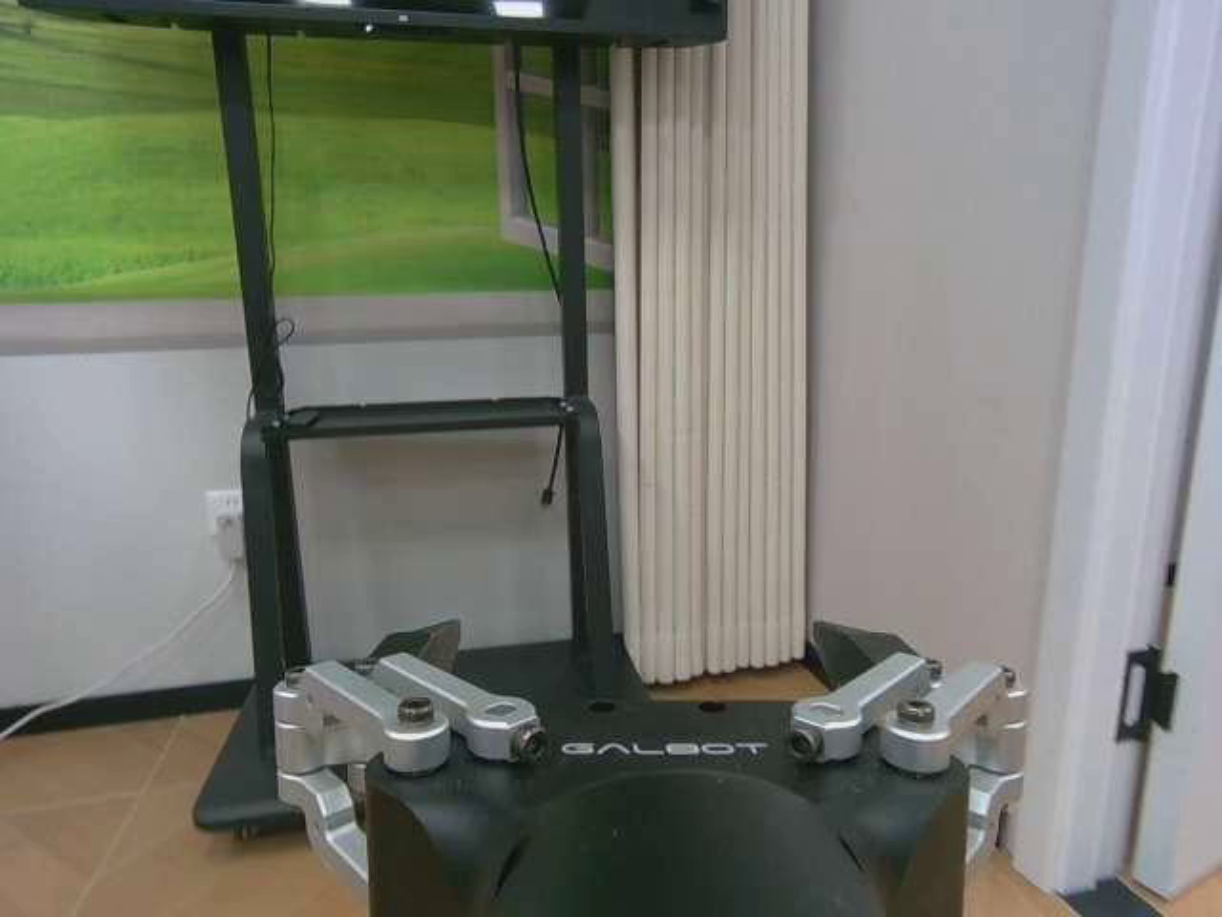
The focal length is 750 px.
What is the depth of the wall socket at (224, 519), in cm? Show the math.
True span ≈ 12.6 cm
Edges: (223, 492), (227, 561)
Span in the image = √((227 − 223)² + (561 − 492)²) = 69 px
Depth = focal length × true span ÷ span in the image = 750 × 12.6 ÷ 69 = 137.0 cm
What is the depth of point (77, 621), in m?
1.36
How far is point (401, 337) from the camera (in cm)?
138.2
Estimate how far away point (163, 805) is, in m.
1.18
